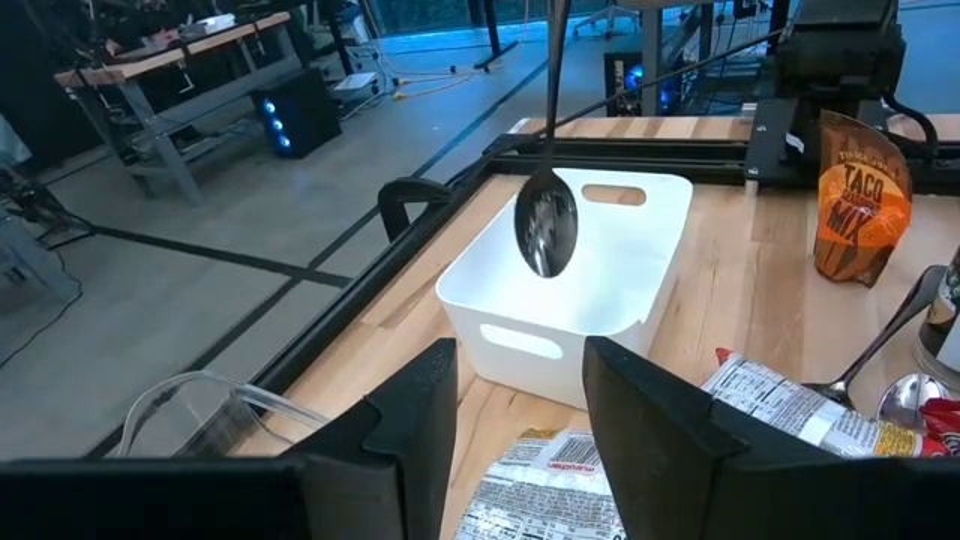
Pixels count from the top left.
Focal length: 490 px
120 millimeters forward along the gripper axis — would that still leave it short of the metal spoon near (545,215)? Answer yes or no. Answer: Yes.
Relative to the hand, does the metal spoon near (545,215) fall on the left or right? Answer: Right.
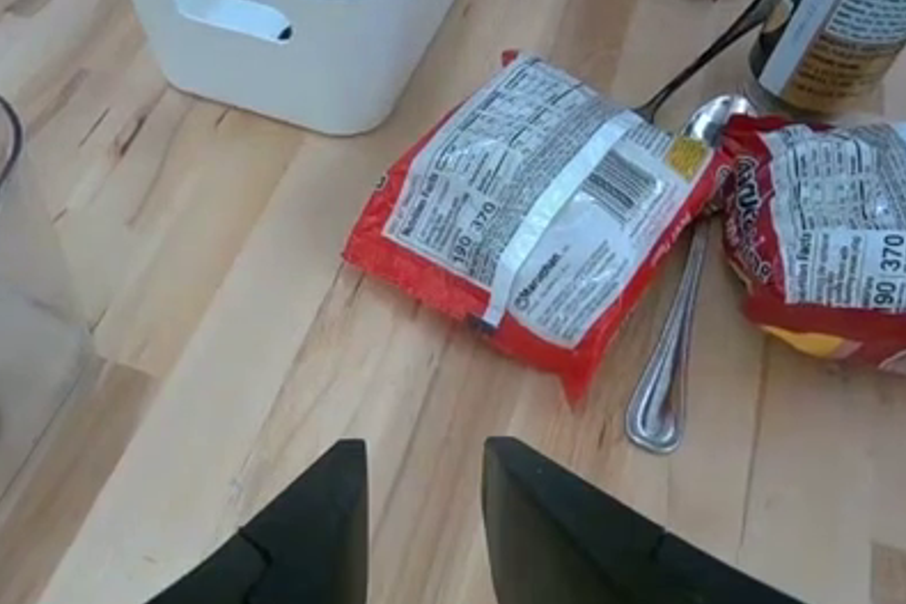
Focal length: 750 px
100 millimeters forward along the gripper axis — would that still leave it short of the packet near (533,207)? Answer yes or no. Answer: Yes.
Relative to the hand, does the packet near (533,207) fall on the left or right? Answer: Right.
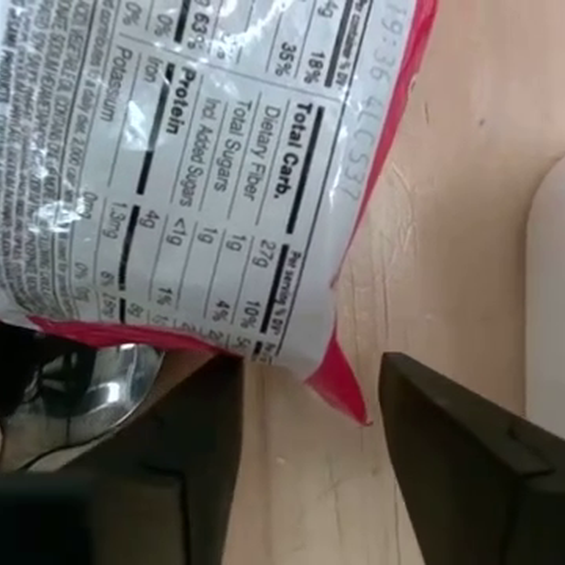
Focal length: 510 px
Relative to the hand, does the metal spoon near (66,390) fall on the left or right? Answer: Left.
